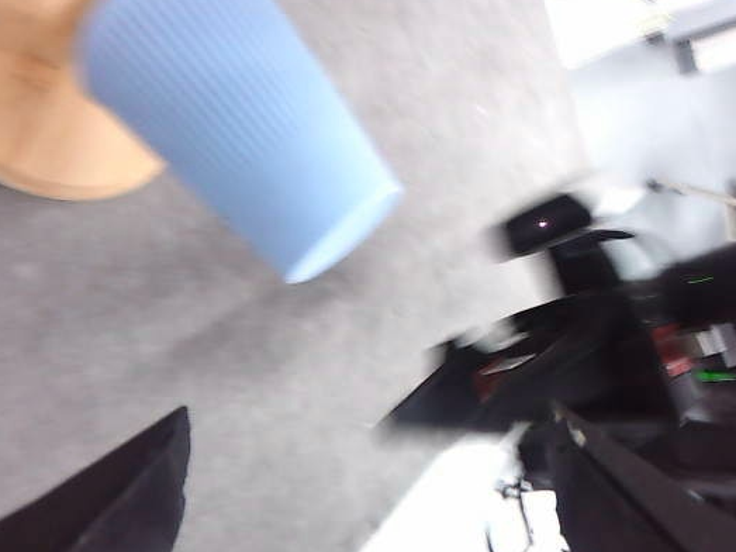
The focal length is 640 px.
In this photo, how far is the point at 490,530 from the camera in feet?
1.88

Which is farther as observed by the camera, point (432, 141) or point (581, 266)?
point (432, 141)

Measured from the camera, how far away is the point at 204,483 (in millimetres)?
370

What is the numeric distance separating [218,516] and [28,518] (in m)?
0.31

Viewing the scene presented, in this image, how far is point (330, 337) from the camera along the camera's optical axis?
18.20 inches

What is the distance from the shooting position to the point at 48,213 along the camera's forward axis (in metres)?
0.33

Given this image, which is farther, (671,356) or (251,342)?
(251,342)

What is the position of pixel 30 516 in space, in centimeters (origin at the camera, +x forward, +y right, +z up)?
(8.4, -4.4, -3.1)

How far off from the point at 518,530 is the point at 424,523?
0.14 m

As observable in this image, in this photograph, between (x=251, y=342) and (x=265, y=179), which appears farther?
(x=251, y=342)

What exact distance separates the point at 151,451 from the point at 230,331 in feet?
0.98

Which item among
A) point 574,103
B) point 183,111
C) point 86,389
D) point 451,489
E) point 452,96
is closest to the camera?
point 183,111

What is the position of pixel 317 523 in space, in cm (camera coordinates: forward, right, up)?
(42.7, -3.4, -16.4)

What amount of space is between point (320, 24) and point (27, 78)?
0.25 meters

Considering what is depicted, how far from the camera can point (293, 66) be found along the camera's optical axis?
0.762ft

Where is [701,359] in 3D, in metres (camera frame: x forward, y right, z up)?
(0.280, 0.146, -0.037)

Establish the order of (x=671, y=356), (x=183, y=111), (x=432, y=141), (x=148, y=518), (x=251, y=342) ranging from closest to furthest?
(x=148, y=518) → (x=183, y=111) → (x=671, y=356) → (x=251, y=342) → (x=432, y=141)

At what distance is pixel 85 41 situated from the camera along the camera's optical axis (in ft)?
0.75

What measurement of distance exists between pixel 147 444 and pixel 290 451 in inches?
12.80

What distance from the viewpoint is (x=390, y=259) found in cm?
52.7

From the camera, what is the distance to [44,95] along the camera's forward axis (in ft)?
1.05

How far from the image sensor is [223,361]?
0.39 meters

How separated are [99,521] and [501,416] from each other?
7.46 inches
